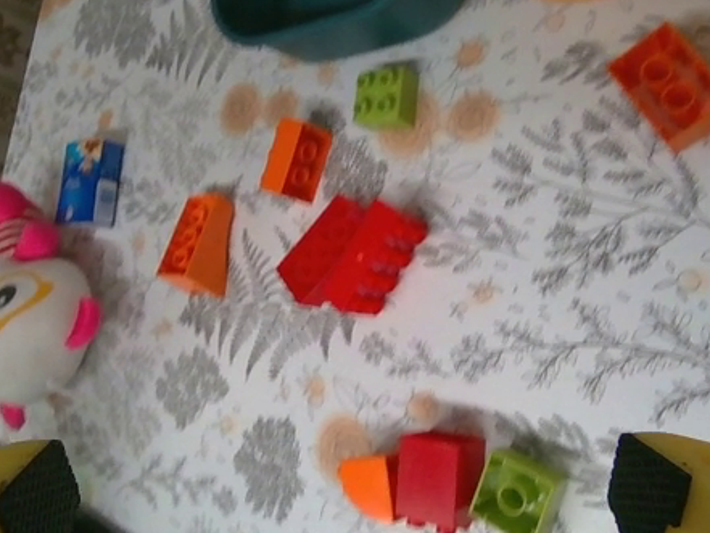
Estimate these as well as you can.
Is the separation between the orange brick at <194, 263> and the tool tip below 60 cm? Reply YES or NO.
YES

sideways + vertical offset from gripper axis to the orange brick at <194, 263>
left by 9.4 cm, then down by 12.8 cm

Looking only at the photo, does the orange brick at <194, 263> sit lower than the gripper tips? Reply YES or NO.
NO

